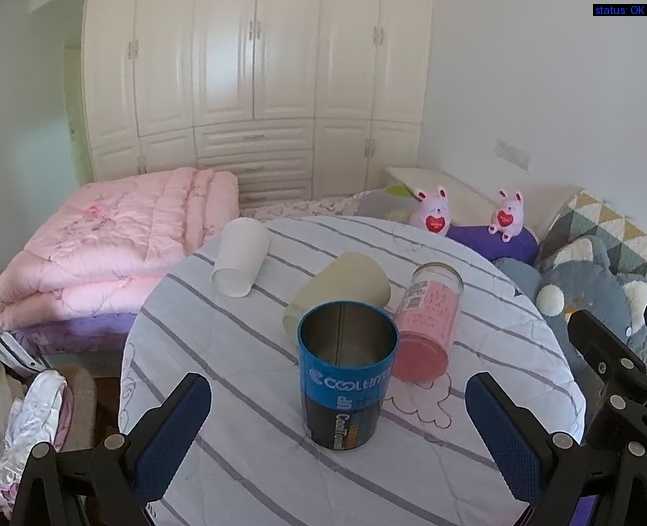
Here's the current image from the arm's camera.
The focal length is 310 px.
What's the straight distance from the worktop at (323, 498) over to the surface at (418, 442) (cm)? ~9.5 cm
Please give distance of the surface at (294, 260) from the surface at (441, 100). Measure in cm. ~187.3 cm
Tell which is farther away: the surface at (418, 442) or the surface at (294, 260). The surface at (294, 260)
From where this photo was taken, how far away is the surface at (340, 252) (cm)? ~48.1 cm
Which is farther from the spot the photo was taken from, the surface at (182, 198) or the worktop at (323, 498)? The surface at (182, 198)
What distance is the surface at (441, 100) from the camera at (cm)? ~174.3 cm
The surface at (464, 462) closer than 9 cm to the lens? No
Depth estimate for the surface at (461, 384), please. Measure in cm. ~27.2 cm
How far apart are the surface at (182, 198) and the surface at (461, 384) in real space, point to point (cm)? ~119.3 cm
